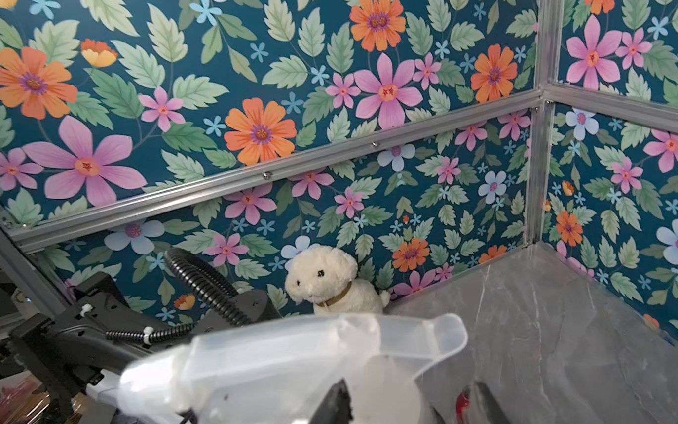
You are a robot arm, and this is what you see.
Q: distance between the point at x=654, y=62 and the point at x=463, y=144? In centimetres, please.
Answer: 36.4 centimetres
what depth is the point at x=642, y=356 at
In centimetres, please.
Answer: 53.8 centimetres
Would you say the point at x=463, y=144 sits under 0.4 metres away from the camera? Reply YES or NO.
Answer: NO
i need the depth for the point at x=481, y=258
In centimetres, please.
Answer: 89.1 centimetres
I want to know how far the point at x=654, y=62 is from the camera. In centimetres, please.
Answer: 47.4 centimetres
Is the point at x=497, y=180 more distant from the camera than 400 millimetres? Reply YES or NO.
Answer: YES
